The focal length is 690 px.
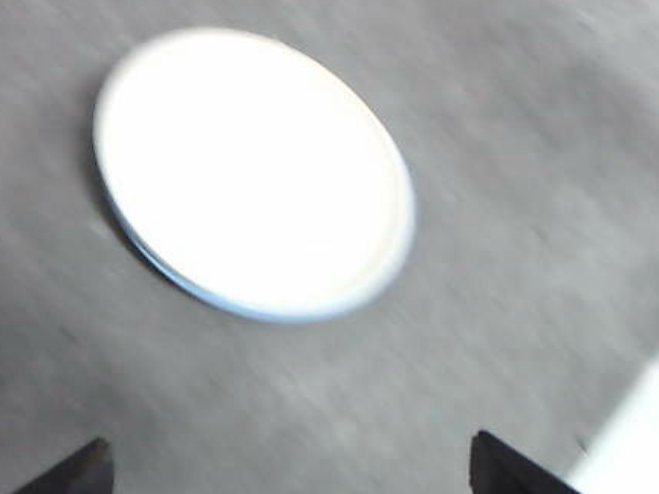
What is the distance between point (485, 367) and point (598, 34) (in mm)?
394

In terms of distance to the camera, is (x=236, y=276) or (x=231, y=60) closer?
(x=236, y=276)

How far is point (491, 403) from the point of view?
1.480 ft

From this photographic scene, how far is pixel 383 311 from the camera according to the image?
45.4cm

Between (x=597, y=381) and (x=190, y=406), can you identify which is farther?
(x=597, y=381)

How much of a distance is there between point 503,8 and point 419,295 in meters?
0.325

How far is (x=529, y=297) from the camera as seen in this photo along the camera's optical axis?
0.506m

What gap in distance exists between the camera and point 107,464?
11.8cm

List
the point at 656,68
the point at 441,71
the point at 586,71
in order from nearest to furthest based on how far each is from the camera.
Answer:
the point at 441,71, the point at 586,71, the point at 656,68

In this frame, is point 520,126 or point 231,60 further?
point 520,126

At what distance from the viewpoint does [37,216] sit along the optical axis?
393 mm

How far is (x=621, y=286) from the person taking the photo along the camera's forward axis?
0.544 m

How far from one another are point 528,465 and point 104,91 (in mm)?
411

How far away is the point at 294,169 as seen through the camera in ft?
1.565

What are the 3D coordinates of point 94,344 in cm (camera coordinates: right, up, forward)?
(-12.8, -5.3, 37.0)

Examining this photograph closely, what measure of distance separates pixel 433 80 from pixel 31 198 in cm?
33.0

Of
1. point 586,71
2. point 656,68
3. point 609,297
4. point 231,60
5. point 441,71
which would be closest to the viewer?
point 231,60

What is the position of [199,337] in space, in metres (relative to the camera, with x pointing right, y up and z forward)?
(-0.075, -0.052, 0.396)

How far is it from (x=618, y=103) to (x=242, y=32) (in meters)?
0.351

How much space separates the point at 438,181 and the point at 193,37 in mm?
203

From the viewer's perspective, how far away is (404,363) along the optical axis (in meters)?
0.441

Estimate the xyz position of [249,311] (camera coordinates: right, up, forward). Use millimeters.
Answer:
(-46, -37, 400)

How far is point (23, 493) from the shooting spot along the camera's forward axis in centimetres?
9.6
